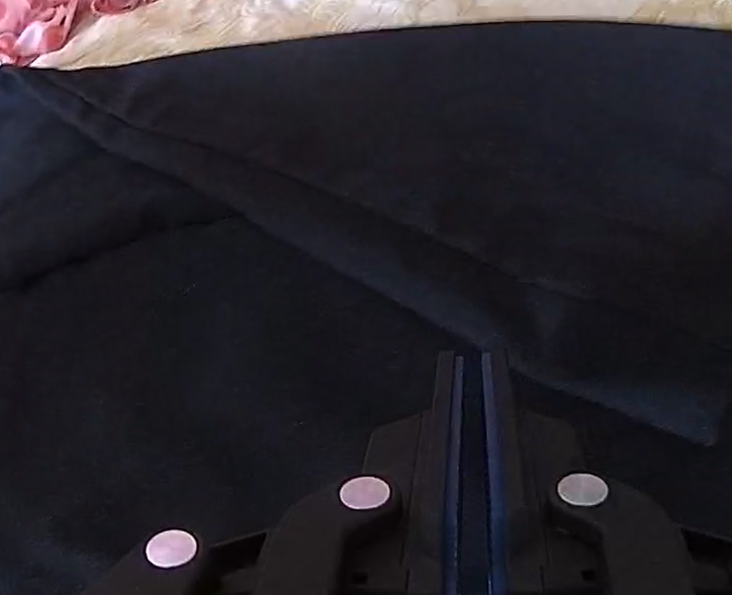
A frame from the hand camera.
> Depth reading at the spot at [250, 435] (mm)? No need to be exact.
147
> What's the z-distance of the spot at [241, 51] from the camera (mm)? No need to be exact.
249
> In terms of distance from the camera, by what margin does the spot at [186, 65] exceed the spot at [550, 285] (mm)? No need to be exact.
106
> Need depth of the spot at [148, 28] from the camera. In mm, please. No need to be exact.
317
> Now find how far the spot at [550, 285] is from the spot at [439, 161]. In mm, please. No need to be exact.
57
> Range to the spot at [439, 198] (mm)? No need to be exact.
172
